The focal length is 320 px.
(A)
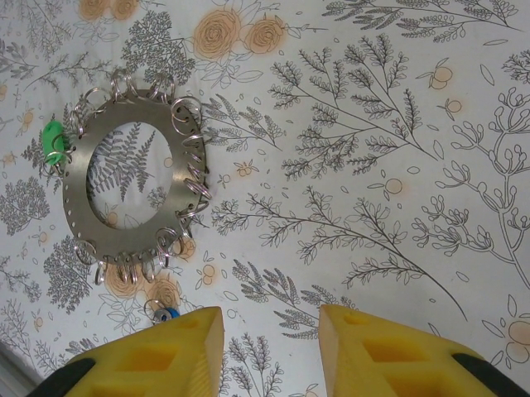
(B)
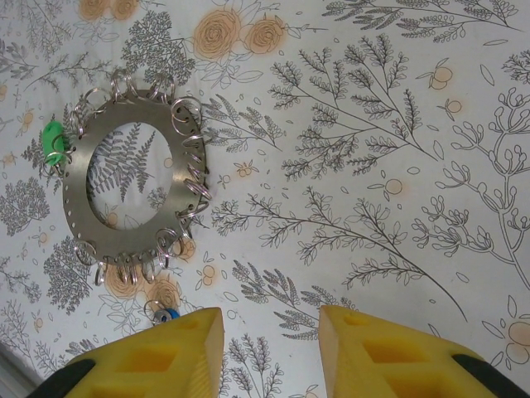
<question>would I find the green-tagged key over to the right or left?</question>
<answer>left</answer>
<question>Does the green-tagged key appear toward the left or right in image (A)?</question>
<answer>left</answer>
